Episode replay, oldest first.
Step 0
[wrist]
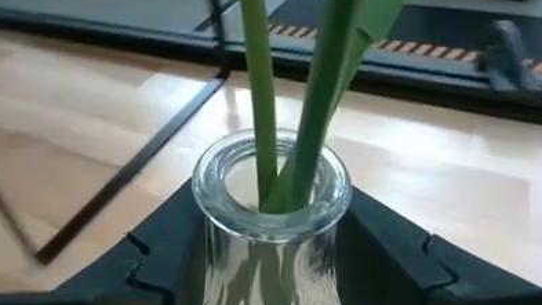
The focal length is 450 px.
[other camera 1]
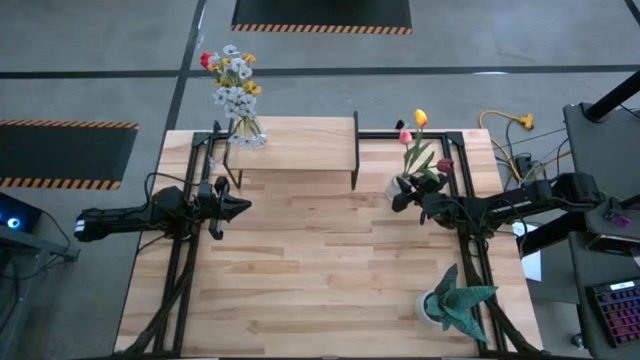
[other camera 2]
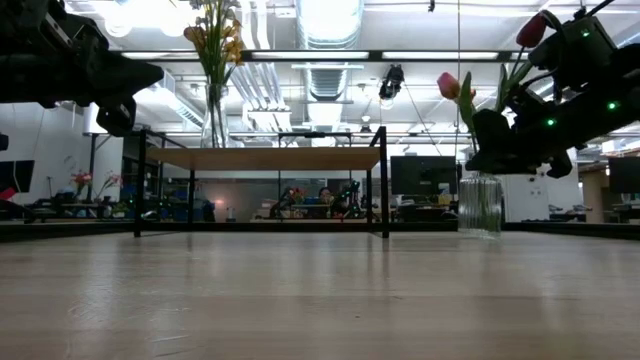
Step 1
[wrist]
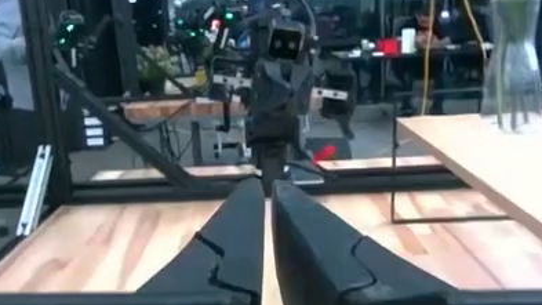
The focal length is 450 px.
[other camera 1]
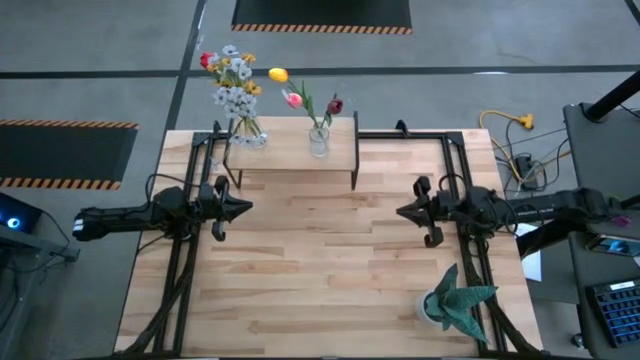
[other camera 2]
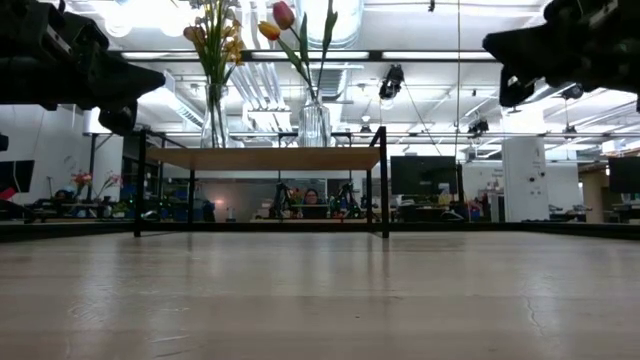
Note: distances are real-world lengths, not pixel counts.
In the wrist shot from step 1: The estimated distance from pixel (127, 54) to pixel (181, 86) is 11 inches.
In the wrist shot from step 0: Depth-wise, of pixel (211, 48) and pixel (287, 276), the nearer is pixel (287, 276).
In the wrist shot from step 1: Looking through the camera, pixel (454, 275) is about 20 inches away.
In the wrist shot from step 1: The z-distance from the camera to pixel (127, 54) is 74 inches.
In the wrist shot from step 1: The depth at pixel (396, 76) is 148 inches.
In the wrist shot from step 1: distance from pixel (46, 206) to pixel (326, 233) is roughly 30 inches
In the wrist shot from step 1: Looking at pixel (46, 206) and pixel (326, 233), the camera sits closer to pixel (326, 233).
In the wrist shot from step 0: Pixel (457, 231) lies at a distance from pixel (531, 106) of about 4 inches.
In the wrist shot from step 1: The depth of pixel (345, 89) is 23 inches.
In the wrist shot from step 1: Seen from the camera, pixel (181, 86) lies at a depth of 74 inches.
